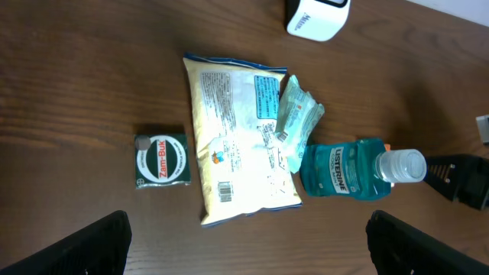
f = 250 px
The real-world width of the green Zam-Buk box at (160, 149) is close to 5.9 centimeters.
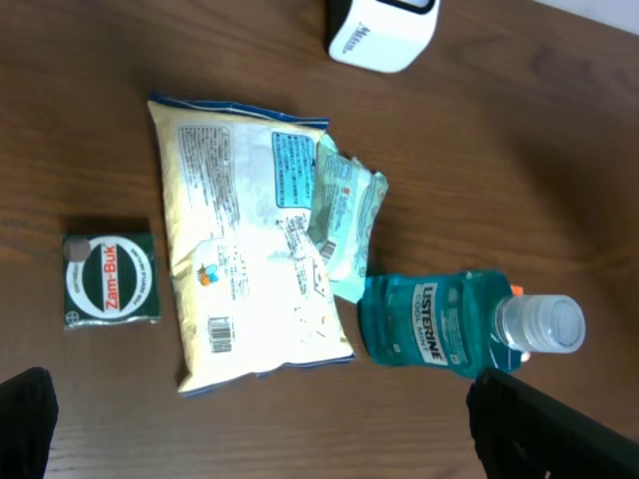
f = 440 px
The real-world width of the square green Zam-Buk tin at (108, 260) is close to 5.9 centimeters.
